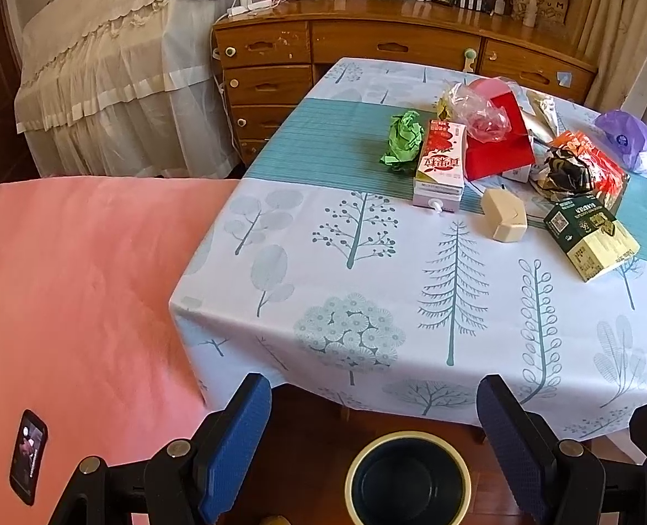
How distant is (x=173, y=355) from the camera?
42.5cm

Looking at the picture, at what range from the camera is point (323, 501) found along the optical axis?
2.312 feet

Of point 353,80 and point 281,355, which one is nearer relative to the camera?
point 281,355

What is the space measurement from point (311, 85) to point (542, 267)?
96.7 centimetres

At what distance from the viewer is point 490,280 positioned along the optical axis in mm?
289

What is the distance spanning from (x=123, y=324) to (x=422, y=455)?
2.206 feet

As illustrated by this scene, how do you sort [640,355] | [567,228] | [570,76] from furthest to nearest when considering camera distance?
1. [570,76]
2. [567,228]
3. [640,355]

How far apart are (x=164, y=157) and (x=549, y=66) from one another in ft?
4.815

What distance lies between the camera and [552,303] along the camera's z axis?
0.267 meters

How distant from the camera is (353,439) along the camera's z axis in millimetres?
801

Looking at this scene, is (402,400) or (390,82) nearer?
(402,400)

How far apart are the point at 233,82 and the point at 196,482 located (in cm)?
126.8

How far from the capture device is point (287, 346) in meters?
0.286

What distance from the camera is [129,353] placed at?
427 mm

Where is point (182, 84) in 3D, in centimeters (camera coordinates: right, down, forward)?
(-52.8, -65.4, 103.8)

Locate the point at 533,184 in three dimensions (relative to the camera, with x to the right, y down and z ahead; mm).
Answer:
(266, -108, 370)

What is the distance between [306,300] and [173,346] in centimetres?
25.7

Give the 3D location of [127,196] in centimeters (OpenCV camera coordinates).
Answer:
(-43.8, -15.3, 65.3)

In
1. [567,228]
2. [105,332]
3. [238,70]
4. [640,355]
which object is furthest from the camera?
[238,70]

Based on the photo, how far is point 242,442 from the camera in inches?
3.41

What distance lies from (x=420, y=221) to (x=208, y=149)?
120.4 centimetres

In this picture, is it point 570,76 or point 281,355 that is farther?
point 570,76

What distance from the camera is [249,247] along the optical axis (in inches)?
13.10
